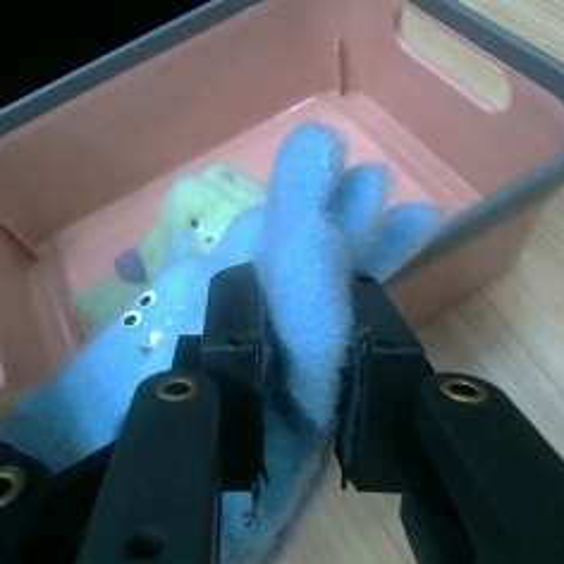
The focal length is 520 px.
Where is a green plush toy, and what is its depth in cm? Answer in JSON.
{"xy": [216, 194], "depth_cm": 25.6}
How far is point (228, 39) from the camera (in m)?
0.29
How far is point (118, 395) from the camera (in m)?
0.10
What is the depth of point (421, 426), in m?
0.07
